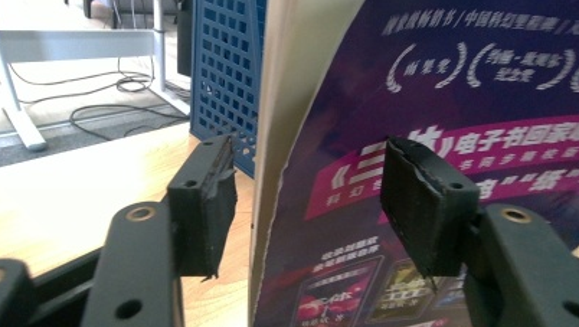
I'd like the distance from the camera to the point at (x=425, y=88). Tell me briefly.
0.11 m or so.

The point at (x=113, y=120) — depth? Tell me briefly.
Roughly 1.59 m from the viewpoint.

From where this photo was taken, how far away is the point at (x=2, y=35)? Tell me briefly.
About 1.30 m from the camera.

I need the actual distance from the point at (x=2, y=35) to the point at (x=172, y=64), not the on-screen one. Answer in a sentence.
It comes to 1.10 m.

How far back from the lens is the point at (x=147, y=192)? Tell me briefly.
Roughly 0.35 m.

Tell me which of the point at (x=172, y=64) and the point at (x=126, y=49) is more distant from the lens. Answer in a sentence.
The point at (x=172, y=64) is the more distant one.

